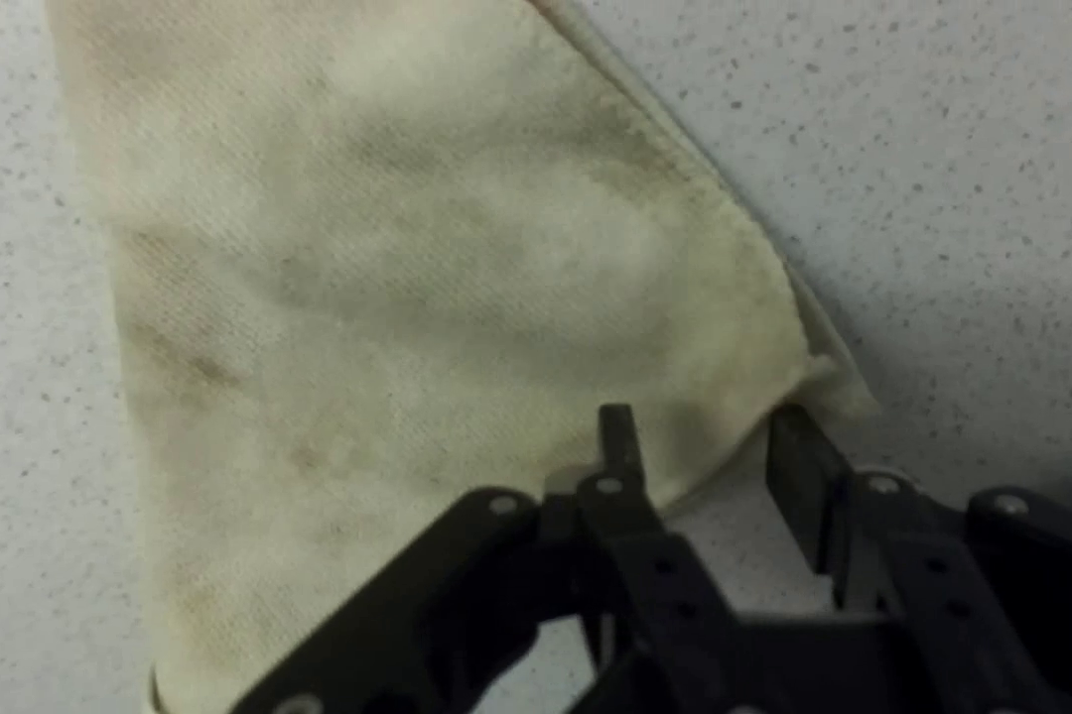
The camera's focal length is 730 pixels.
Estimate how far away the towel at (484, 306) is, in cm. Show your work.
Real size ≈ 17.9 cm
Opposite edges: (121, 358), (782, 264)
Size in the image = √((782 − 121)² + (358 − 264)²) = 668 px
Distance from the camera = focal length × real size ÷ size in the image = 730 × 17.9 ÷ 668 = 19.6 cm
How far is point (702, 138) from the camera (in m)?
0.18
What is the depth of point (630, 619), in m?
0.09
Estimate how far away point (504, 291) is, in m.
0.19
